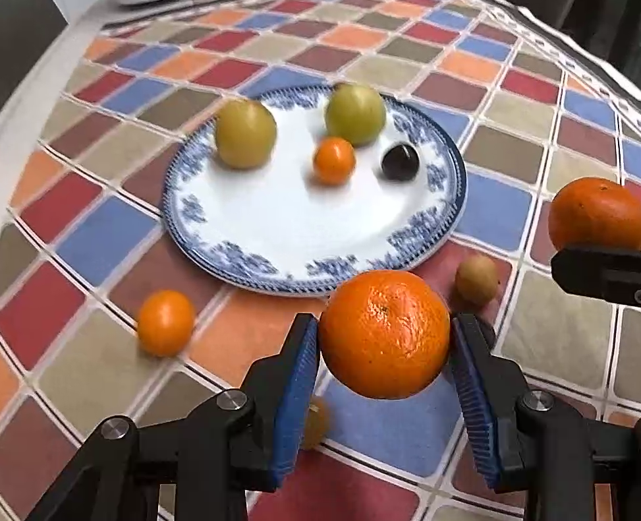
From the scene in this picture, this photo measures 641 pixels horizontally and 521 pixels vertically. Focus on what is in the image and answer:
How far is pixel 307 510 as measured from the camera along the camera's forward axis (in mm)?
163

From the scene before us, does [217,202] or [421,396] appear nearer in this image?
[421,396]

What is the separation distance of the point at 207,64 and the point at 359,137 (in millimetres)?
249

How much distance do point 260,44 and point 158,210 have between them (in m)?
0.288

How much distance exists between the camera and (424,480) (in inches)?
6.57

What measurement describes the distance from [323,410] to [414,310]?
92 millimetres

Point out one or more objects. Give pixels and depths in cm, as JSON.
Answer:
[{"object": "small mandarin", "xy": [165, 323], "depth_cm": 19.8}, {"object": "small oval fruit", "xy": [476, 280], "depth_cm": 20.9}, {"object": "small orange", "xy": [334, 161], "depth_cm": 26.7}, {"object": "dark fruit", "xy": [400, 161], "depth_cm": 27.3}, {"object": "tablecloth", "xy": [554, 341], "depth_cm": 20.3}, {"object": "plate", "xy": [231, 229], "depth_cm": 25.8}]

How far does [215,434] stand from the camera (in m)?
0.073

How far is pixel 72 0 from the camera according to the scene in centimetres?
134.6

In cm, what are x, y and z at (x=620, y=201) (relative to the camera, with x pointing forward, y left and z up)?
(12.0, -11.1, 2.0)

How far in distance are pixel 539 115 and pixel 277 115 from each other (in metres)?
0.258

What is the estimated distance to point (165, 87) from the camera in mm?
397

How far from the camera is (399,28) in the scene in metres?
0.476

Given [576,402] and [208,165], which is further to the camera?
[208,165]

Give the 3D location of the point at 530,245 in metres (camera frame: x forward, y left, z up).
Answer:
(0.246, -0.140, 0.008)

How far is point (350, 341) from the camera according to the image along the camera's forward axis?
104mm

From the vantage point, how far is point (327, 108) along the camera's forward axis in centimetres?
29.7

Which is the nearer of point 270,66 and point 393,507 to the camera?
point 393,507
